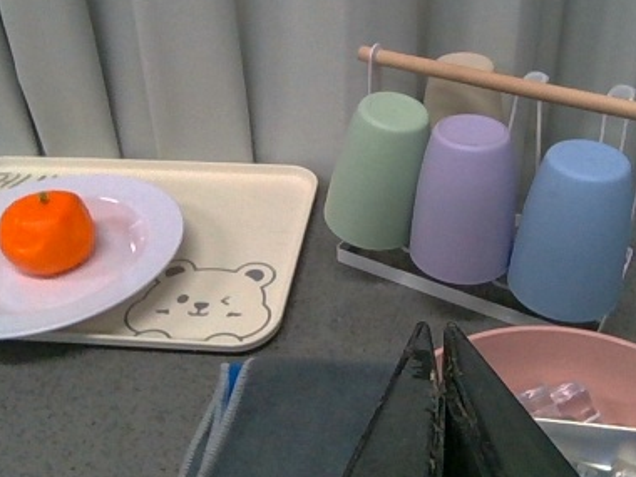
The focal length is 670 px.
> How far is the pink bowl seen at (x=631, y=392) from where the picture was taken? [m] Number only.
0.363
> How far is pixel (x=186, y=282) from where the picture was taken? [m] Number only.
0.581
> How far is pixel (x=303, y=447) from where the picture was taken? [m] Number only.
0.421
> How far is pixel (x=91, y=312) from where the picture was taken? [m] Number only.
0.497
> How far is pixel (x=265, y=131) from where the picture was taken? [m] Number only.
0.713
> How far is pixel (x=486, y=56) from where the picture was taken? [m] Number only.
0.618
